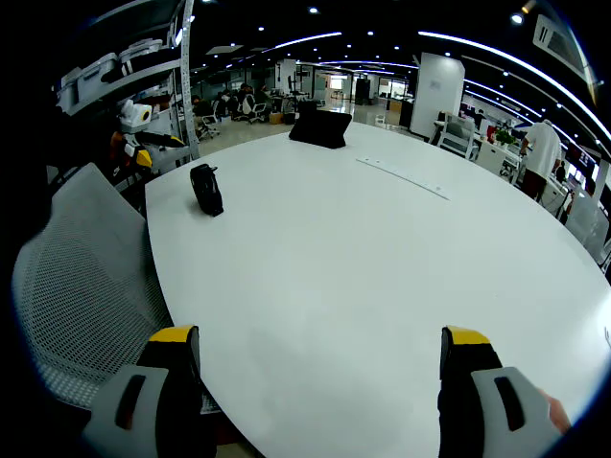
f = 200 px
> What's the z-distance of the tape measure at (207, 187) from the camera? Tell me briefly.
34.7 cm.
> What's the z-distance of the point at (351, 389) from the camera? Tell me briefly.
14.8 cm.
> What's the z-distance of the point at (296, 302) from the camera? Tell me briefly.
23.2 cm.
